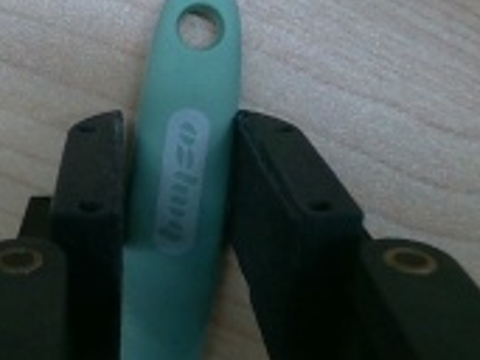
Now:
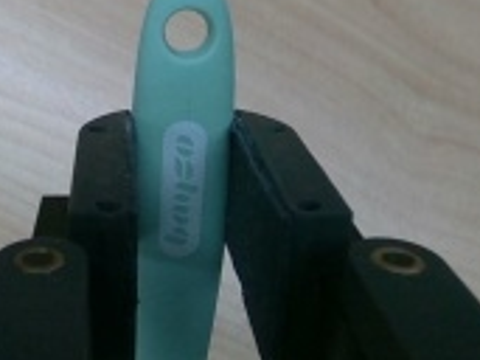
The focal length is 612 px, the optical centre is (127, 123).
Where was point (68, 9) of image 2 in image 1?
out of view
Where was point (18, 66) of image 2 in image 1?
out of view
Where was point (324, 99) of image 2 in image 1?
out of view
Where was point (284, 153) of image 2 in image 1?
on the gripper
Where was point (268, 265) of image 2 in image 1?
on the gripper
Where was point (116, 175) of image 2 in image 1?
on the gripper
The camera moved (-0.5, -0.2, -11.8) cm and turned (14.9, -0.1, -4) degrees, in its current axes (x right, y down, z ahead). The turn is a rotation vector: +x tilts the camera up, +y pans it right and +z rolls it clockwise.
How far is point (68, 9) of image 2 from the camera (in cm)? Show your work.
In image 1: out of view, so can't triangulate
Estimated depth ≈ 24.0 cm
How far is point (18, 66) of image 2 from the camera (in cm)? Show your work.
In image 1: out of view, so can't triangulate
Estimated depth ≈ 23.5 cm
